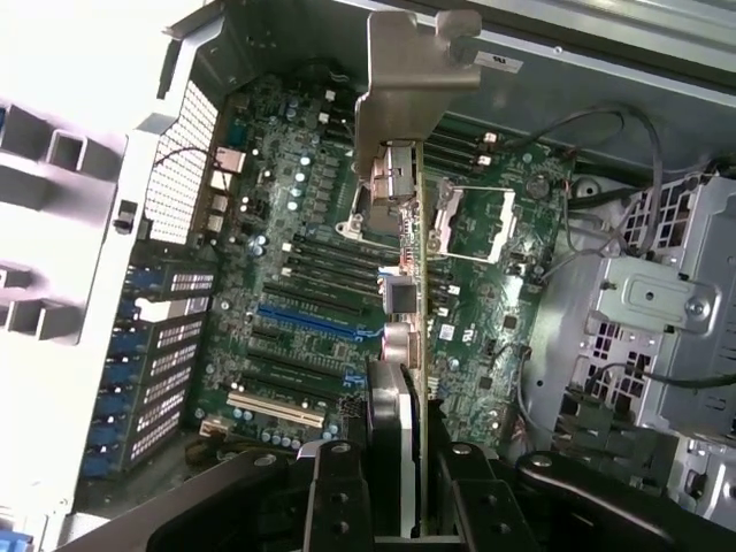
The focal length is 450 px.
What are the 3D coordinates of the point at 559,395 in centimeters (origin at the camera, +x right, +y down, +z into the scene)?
(18.0, 10.6, 42.1)

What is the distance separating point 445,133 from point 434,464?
1.124 ft

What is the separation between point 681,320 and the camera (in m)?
0.329

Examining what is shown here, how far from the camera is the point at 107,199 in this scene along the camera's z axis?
42.0cm

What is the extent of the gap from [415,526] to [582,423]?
0.271 meters

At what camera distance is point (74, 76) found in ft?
1.389

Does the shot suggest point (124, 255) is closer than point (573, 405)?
Yes

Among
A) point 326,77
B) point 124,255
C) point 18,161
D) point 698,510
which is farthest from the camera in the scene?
point 18,161

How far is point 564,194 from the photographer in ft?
1.326

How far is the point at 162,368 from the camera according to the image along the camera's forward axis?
0.329 metres

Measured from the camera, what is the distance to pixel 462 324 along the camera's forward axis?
0.406m

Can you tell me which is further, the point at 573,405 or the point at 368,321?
the point at 368,321

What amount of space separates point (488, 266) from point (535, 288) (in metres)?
0.047

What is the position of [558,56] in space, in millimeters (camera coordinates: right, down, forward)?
(111, -130, 259)

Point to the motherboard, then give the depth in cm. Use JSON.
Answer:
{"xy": [300, 265], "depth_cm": 40.1}

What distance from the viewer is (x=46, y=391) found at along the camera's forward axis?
424mm

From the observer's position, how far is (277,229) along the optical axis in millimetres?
404

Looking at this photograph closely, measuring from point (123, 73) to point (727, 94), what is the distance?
0.479 m
